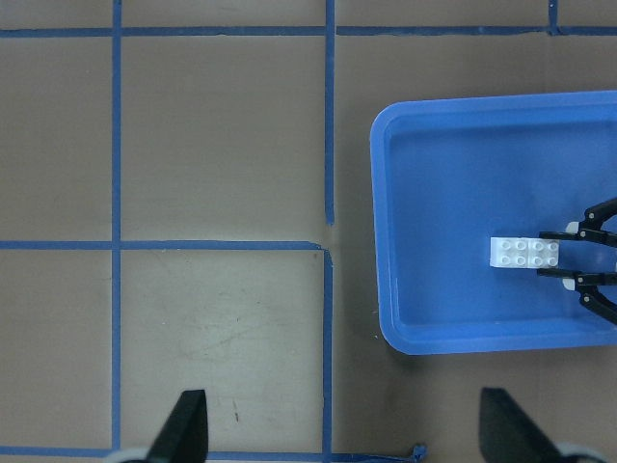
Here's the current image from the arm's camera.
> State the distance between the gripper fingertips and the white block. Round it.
15 inches
